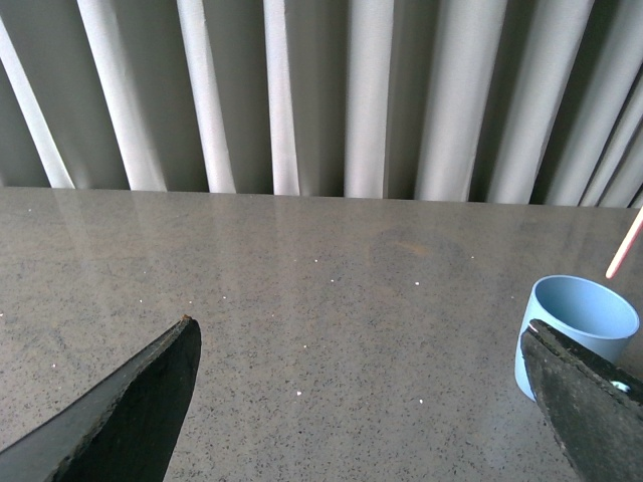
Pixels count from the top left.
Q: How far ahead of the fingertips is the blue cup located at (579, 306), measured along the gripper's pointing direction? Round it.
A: 21 centimeters
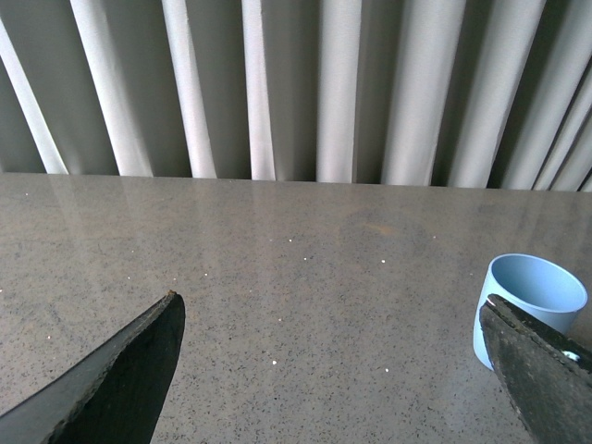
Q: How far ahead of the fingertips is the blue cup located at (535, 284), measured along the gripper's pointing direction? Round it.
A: 21 centimeters
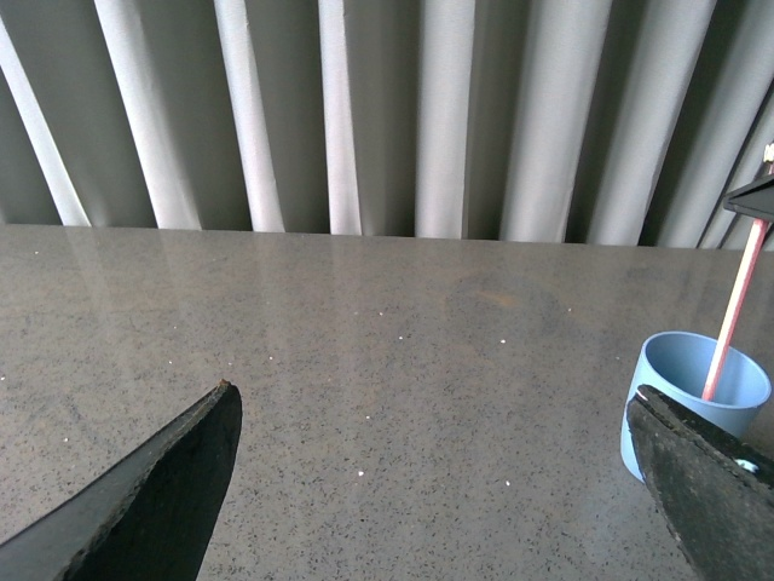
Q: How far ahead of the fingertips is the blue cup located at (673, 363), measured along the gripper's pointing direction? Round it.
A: 21 centimeters
